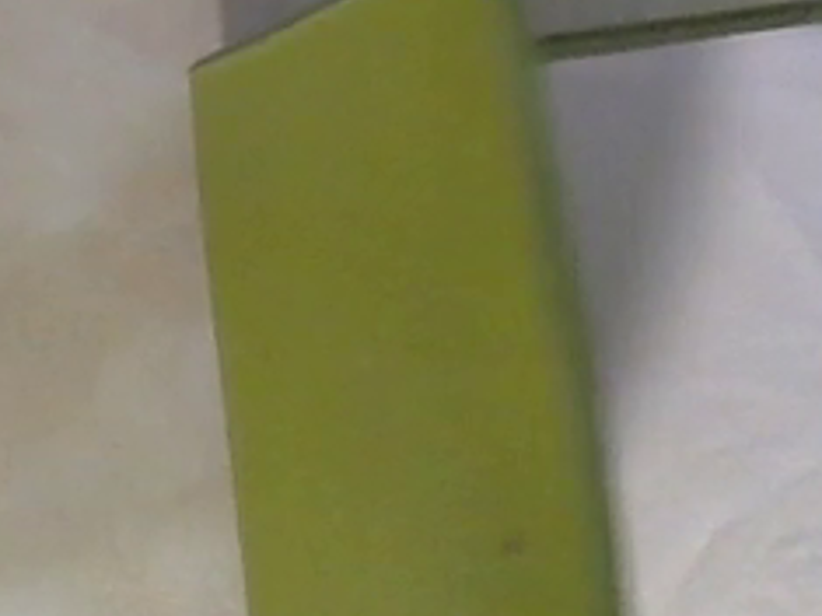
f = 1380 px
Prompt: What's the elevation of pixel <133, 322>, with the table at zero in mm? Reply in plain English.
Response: It's 0mm up.

